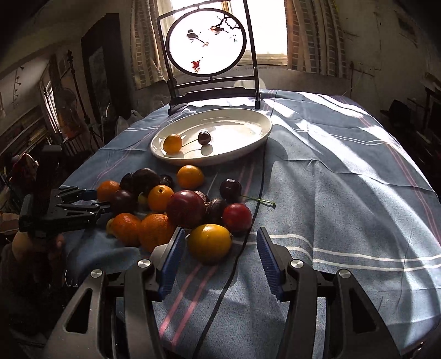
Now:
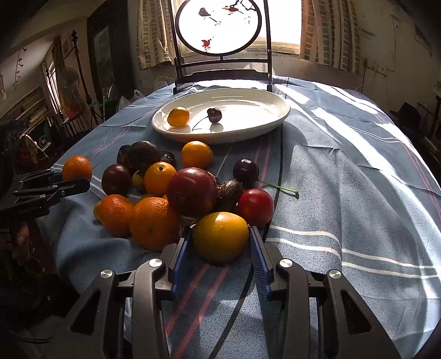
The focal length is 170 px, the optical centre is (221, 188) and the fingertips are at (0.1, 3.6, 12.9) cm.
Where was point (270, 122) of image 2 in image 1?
[253, 142]
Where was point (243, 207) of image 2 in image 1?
[226, 219]
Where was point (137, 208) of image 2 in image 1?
[144, 223]
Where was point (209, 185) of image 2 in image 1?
[198, 204]
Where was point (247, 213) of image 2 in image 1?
[229, 223]
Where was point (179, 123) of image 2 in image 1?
[173, 149]
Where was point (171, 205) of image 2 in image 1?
[170, 220]
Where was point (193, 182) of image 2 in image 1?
[185, 202]
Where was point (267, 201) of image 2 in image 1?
[246, 213]
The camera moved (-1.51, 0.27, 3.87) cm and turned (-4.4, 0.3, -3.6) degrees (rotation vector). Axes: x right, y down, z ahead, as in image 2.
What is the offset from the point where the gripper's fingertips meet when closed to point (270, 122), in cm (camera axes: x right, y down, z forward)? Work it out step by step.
Same point in image 1: (253, 142)
Lens distortion: too large to triangulate
Depth ~ 20.9 cm
Right of the camera ~ 6.6 cm
Down from the camera ~ -8.8 cm
From the fingertips = (right, down, depth) - fingertips = (6.6, -8.8, 20.9) - (0.1, 3.6, 12.9) = (6.5, -12.4, 8.0) cm
Between the fingers? no
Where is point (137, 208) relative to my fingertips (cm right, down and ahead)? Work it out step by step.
Same point in image 1: (144, 223)
Lens distortion: small
With the camera's turn undone = (144, 223) rotated by (4.4, -0.3, 3.6) degrees = (142, 205)
Shift in x = 142 - 137 = 5 px, too small to triangulate
Depth ~ 12.0 cm
Right of the camera ~ -6.5 cm
Down from the camera ~ 1.6 cm
From the fingertips = (right, down, depth) - fingertips = (-6.5, 1.6, 12.0) - (0.1, 3.6, 12.9) = (-6.6, -2.0, -0.9) cm
Between the fingers? no
